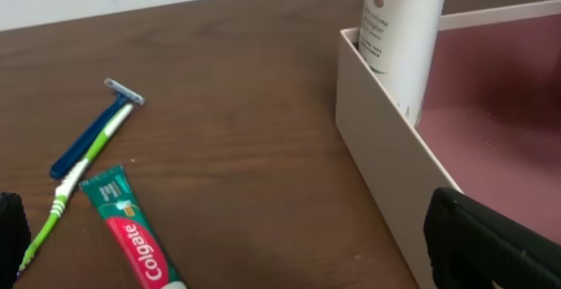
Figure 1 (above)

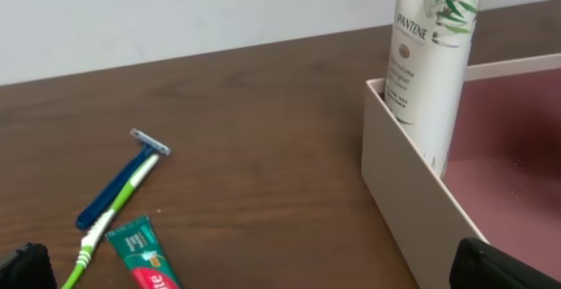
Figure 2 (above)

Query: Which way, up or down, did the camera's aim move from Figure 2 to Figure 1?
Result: down
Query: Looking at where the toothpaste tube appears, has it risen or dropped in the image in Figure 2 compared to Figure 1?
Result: dropped
